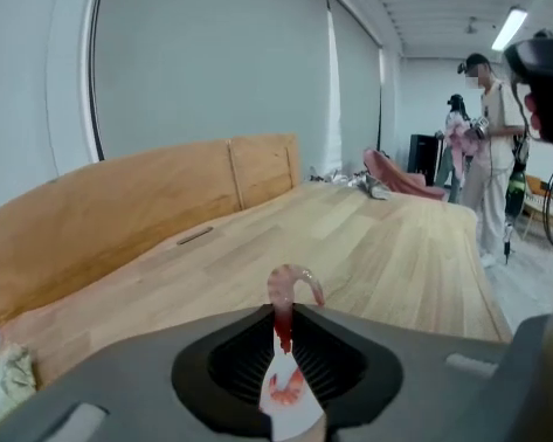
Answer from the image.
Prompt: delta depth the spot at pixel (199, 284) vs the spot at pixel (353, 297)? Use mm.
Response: Something like 70 mm.

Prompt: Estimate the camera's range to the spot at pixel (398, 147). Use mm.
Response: Somewhere near 2982 mm.

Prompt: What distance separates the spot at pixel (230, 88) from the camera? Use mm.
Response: Maybe 769 mm.

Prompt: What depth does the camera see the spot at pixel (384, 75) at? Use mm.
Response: The depth is 2220 mm.

